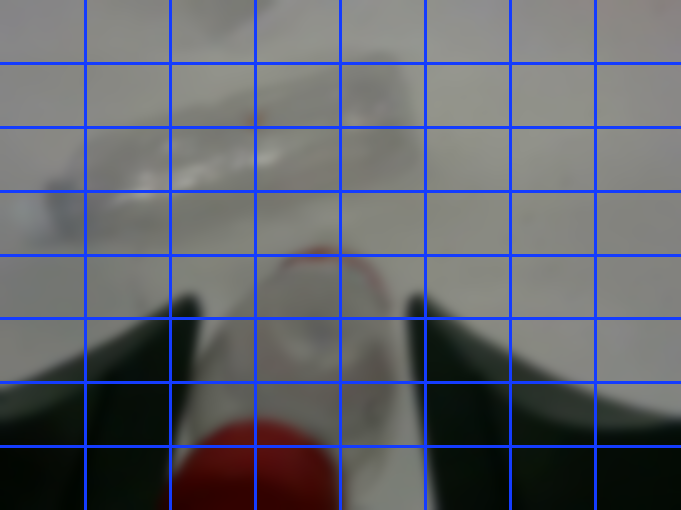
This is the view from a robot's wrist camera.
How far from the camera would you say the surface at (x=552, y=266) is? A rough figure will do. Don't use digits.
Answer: Thirty centimetres.
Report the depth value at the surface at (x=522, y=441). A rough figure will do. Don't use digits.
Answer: Seven centimetres.
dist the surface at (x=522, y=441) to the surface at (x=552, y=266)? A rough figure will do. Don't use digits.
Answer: Twenty-five centimetres.
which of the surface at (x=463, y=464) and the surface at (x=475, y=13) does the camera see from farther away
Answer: The surface at (x=475, y=13).
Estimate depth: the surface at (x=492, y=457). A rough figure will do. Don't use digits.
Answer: Eight centimetres.
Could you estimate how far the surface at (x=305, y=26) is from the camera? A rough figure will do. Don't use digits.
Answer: Twenty-nine centimetres.
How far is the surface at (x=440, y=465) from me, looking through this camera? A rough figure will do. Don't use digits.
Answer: Eleven centimetres.
